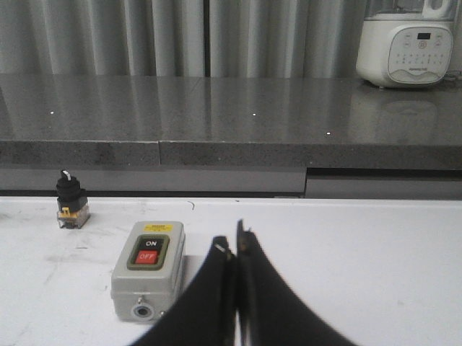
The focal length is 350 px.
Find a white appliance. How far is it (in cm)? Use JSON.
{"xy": [408, 43], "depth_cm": 81.8}
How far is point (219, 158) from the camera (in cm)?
53.0
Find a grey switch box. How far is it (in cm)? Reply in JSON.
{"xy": [149, 269], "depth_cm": 32.4}
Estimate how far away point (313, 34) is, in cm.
107.9
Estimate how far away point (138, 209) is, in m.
0.526
